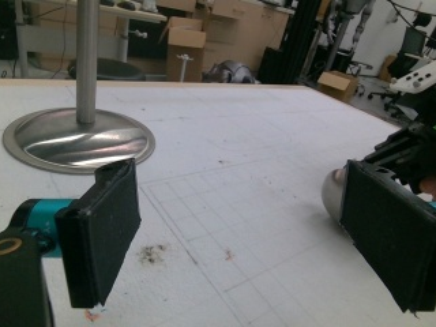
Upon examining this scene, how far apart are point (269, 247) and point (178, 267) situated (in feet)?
0.254

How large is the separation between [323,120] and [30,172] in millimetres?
491

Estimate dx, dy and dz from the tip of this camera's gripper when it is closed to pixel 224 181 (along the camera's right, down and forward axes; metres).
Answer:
(-0.001, 0.011, 0.190)

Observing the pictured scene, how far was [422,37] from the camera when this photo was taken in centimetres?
345.7

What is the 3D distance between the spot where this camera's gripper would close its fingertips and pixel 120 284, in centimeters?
11.4

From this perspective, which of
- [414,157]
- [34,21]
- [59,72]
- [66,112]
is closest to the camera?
[414,157]

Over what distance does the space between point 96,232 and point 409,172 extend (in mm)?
302

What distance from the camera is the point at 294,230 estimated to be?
10.26 inches

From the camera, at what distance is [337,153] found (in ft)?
1.438

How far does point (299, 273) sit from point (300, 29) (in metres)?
1.515

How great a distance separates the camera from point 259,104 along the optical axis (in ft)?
1.860

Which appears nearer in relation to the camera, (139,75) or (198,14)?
(139,75)

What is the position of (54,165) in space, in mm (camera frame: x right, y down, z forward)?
(-145, 2, 258)

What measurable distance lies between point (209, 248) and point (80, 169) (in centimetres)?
13.7

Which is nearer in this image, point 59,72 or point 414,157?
point 414,157

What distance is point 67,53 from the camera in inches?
72.19

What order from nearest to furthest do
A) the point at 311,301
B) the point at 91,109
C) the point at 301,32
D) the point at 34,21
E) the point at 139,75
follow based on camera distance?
the point at 311,301 → the point at 91,109 → the point at 139,75 → the point at 301,32 → the point at 34,21

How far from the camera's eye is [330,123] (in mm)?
561

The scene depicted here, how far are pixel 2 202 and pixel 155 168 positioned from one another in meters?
0.131

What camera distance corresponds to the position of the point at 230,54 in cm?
317.6

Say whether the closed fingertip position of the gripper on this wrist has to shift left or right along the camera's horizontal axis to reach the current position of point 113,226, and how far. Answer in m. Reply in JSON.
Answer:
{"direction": "left", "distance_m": 0.035}

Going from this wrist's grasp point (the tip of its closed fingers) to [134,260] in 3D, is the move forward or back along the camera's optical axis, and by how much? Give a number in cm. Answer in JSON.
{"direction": "forward", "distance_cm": 8.2}

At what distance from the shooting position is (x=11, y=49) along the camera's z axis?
2.215 meters

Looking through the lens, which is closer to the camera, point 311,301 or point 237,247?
point 311,301

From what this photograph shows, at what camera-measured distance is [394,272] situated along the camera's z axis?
79 mm

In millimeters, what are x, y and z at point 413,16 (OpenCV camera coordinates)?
(2409, -1806, 3671)

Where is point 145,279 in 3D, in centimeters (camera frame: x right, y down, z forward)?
(-4.6, 7.4, 18.5)
